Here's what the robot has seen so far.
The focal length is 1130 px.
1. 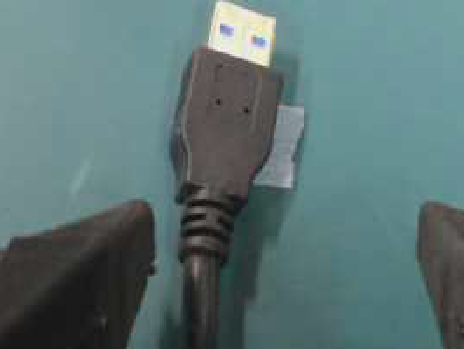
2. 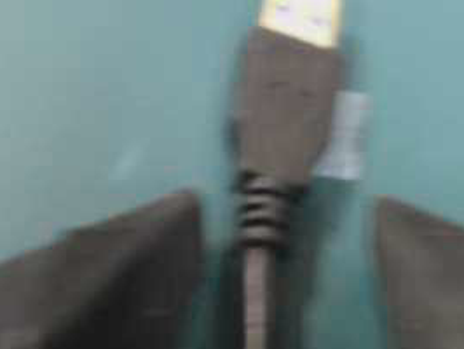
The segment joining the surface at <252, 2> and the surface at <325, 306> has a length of 4.7 centimetres.
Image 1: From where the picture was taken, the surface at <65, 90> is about 19.4 centimetres away.
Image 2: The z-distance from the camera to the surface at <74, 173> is 15.4 centimetres.
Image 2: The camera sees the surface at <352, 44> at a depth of 16.8 centimetres.
